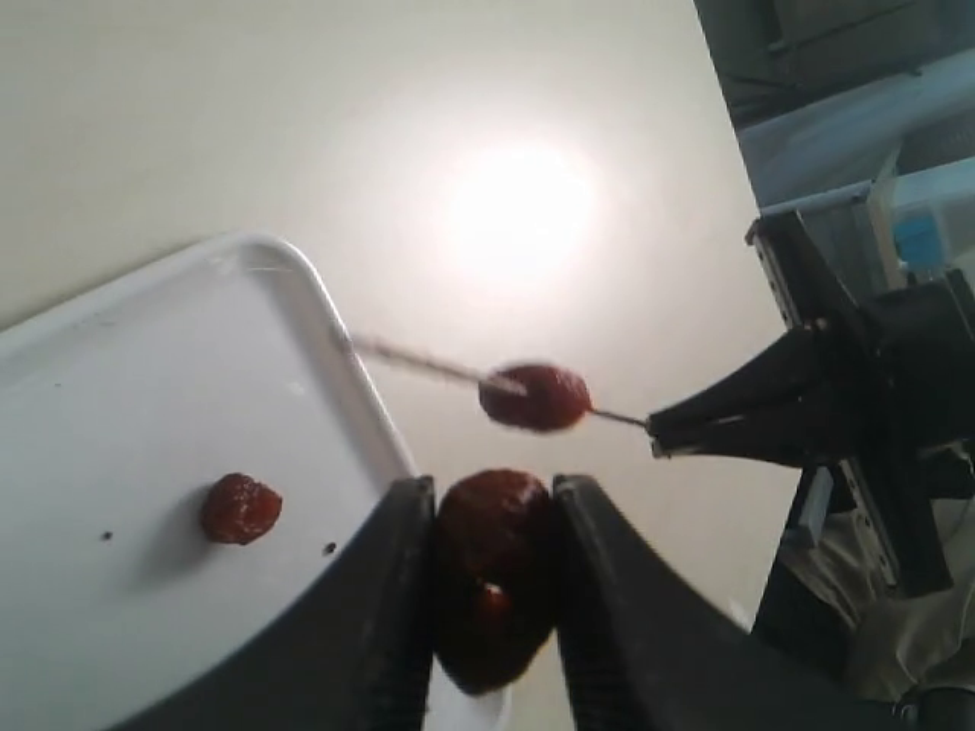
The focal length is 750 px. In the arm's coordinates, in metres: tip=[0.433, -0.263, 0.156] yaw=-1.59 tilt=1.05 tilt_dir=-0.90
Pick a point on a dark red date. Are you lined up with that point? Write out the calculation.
Dark red date: pixel (491, 573)
Spot straight below the gripper: (22, 518)
Offset right in the image ≈ -0.017 m (measured in the arm's xy plane; from this camera angle, the point appears right of the landing spot)
Offset up in the image ≈ -0.004 m
Image right, in the arm's axes = (cos(yaw), sin(yaw)) = (cos(-1.59), sin(-1.59)) = (-0.019, -1.000)
Image up, in the arm's axes = (-sin(yaw), cos(yaw)) = (1.000, -0.019)
Move = offset right × image right + offset up × image up = -0.017 × (-0.019, -1.000) + (-0.004) × (1.000, -0.019) = (-0.004, 0.017) m
New position = tip + move = (0.433, -0.263) + (-0.004, 0.017) = (0.429, -0.246) m
Length of the move = √((-0.004)² + 0.017²) = 0.017 m
Lined up (within 0.02 m)? 0.017 < 0.02, so yes
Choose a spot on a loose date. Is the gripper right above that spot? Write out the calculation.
Loose date: pixel (242, 509)
Spot straight below the gripper: (22, 518)
Offset right in the image ≈ 0.060 m
Offset up in the image ≈ 0.003 m
Image right, in the arm's axes = (cos(yaw), sin(yaw)) = (cos(-1.59), sin(-1.59)) = (-0.019, -1.000)
Image up, in the arm's axes = (-sin(yaw), cos(yaw)) = (1.000, -0.019)
Move = offset right × image right + offset up × image up = 0.060 × (-0.019, -1.000) + 0.003 × (1.000, -0.019) = (0.002, -0.060) m
New position = tip + move = (0.433, -0.263) + (0.002, -0.060) = (0.435, -0.323) m
Length of the move = √(0.002² + (-0.060)²) = 0.060 m
Lined up (within 0.02 m)? 0.060 ≥ 0.02, so no
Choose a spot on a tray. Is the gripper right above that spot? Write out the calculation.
Tray: pixel (153, 395)
Spot straight below the gripper: (22, 518)
Offset right in the image ≈ 0.035 m
Offset up in the image ≈ 0.040 m
Image right, in the arm's axes = (cos(yaw), sin(yaw)) = (cos(-1.59), sin(-1.59)) = (-0.019, -1.000)
Image up, in the arm's axes = (-sin(yaw), cos(yaw)) = (1.000, -0.019)
Move = offset right × image right + offset up × image up = 0.035 × (-0.019, -1.000) + 0.040 × (1.000, -0.019) = (0.039, -0.036) m
New position = tip + move = (0.433, -0.263) + (0.039, -0.036) = (0.472, -0.299) m
Length of the move = √(0.039² + (-0.036)²) = 0.053 m
Lined up (within 0.02 m)? 0.053 ≥ 0.02, so no
